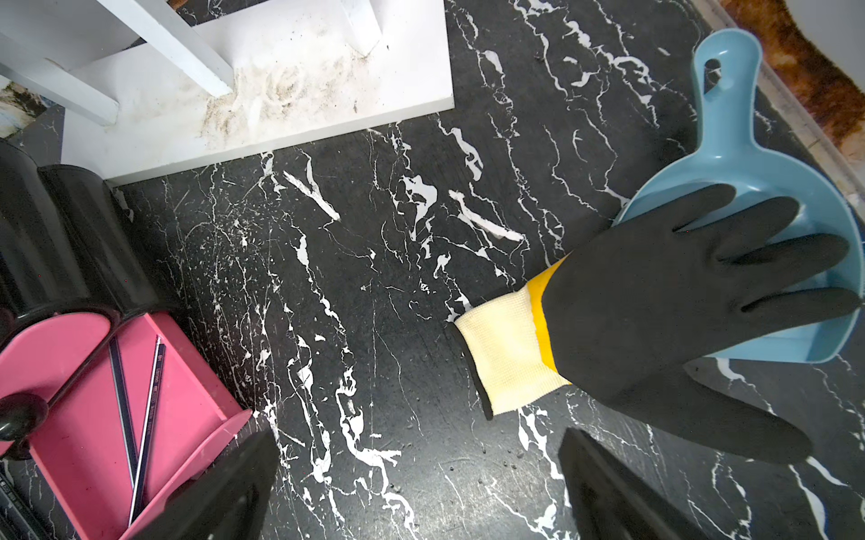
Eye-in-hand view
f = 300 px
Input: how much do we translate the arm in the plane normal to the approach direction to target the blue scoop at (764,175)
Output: right by 22.8 centimeters; up by 5.3 centimeters
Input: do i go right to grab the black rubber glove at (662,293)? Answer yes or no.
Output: yes
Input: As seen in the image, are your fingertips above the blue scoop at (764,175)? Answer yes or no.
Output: no
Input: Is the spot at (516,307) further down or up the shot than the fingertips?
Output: up
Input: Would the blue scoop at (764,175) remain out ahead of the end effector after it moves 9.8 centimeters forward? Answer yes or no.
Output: yes
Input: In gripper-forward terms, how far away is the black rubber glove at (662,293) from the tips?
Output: 11.1 centimeters
